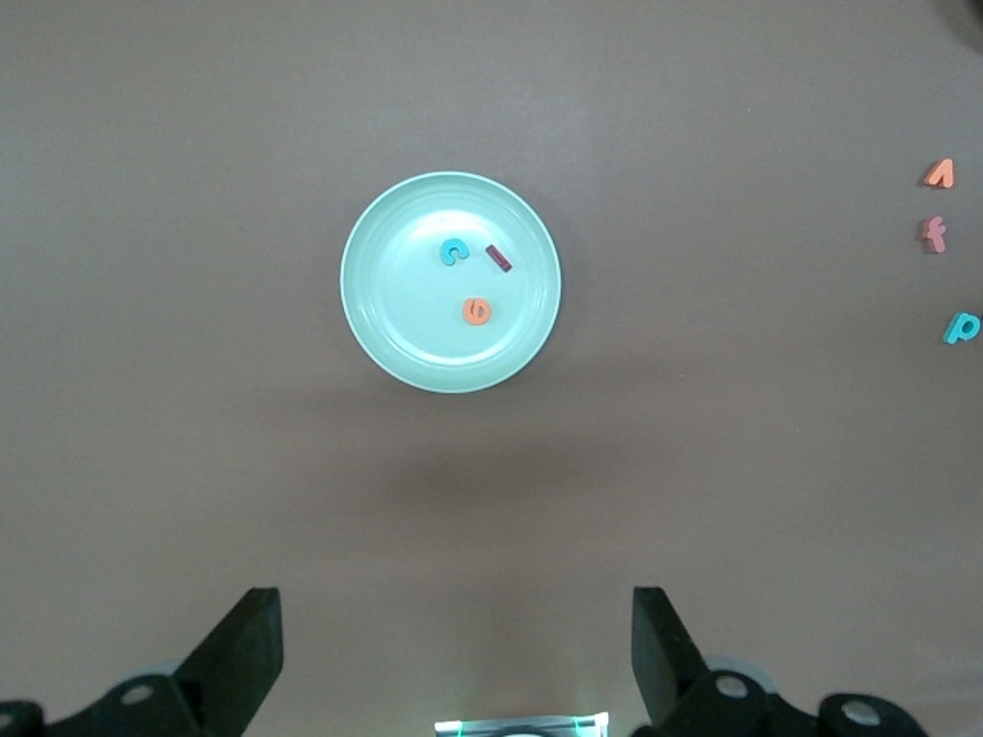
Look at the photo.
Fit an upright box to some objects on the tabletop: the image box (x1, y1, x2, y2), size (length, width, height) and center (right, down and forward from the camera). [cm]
turquoise plate: [339, 172, 561, 393]; [19.3, 19.1, 2.0]; [-3.6, -7.7, 54.9] cm

